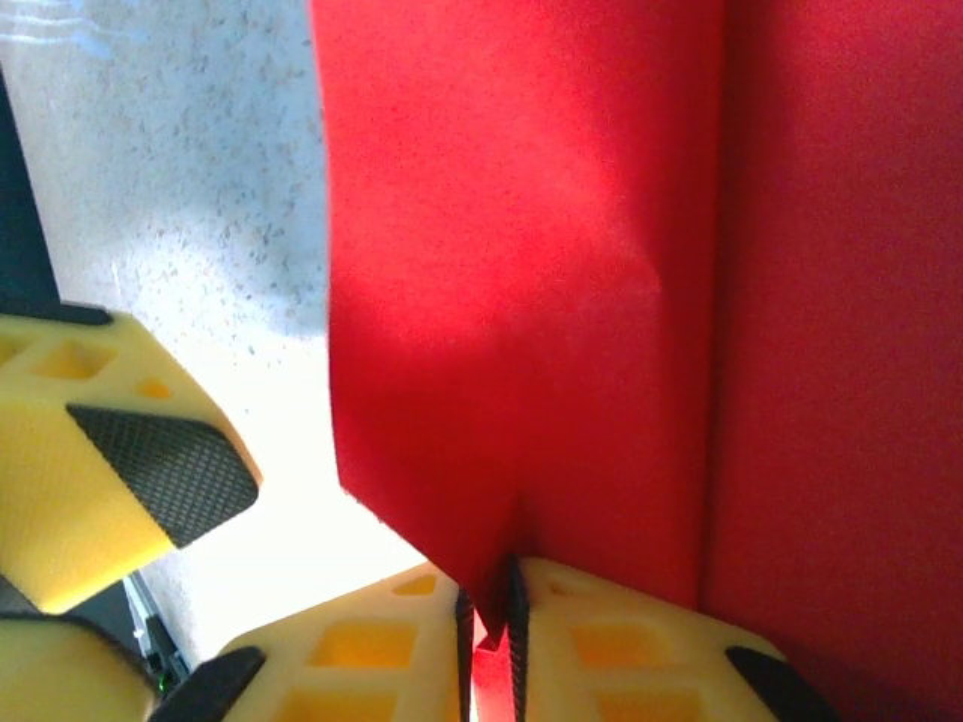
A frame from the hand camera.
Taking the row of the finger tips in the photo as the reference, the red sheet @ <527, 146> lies above it.
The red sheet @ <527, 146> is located 6.5 cm from the end effector's fingertips.
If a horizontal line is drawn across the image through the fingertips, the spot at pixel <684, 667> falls below it.
